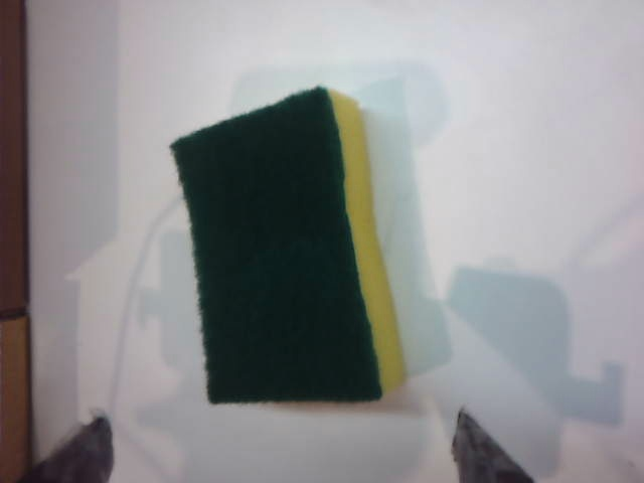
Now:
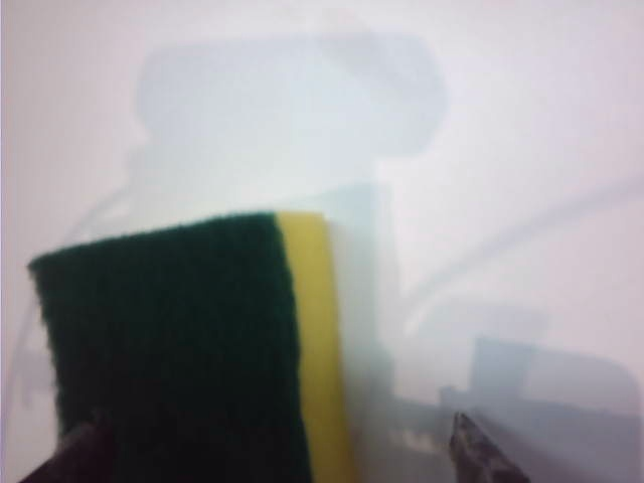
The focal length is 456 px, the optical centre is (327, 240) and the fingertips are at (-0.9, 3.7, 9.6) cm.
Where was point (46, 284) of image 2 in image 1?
[181, 157]
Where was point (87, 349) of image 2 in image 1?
[210, 198]
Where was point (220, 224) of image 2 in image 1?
[293, 99]
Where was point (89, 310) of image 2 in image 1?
[211, 170]
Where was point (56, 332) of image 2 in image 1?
[189, 189]
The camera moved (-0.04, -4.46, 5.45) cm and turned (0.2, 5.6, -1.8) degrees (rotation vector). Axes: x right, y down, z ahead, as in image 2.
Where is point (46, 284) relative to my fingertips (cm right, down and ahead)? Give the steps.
In image 1: (181, 157)
Lens distortion: small
With the camera's turn undone = (181, 157) rotated by (-0.2, -5.6, 1.8) degrees = (133, 150)
Disparity in y = 150 - 284 = -134 px
Pixels from centre = 150 - 240 = -90 px
Depth = (focal length · move down - pixels from centre · move ahead) / disparity = (456 · (-4.46) - (-90) · 5.45) / (-134) = (-2033.76 - (-490.5)) / (-134) = -1543.26 / (-134) = 11.5 cm
Right of the camera = (x - centre x) · depth / focal length = (46 - 327) · 11.5 / 456 = -7.1 cm
Down from the camera = (y - centre y) · depth / focal length = (284 - 240) · 11.5 / 456 = 1.1 cm
Offset = (right, down, depth) - fingertips = (-7.1, 1.1, 11.5) - (-0.9, 3.7, 9.6) = (-6.2, -2.6, 1.9) cm
Between the fingers? no
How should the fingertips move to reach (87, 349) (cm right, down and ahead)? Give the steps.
In image 1: (210, 198)
Lens distortion: small
With the camera's turn undone = (210, 198) rotated by (-0.2, -5.6, 1.8) degrees = (163, 194)
Disparity in y = 194 - 349 = -155 px
Pixels from centre = 194 - 240 = -46 px
Depth = (focal length · move down - pixels from centre · move ahead) / disparity = (456 · (-4.46) - (-46) · 5.45) / (-155) = (-2033.76 - (-250.7)) / (-155) = -1783.06 / (-155) = 11.5 cm
Right of the camera = (x - centre x) · depth / focal length = (87 - 327) · 11.5 / 456 = -6.1 cm
Down from the camera = (y - centre y) · depth / focal length = (349 - 240) · 11.5 / 456 = 2.7 cm
Offset = (right, down, depth) - fingertips = (-6.1, 2.7, 11.5) - (-0.9, 3.7, 9.6) = (-5.2, -1.0, 1.9) cm
Between the fingers? no
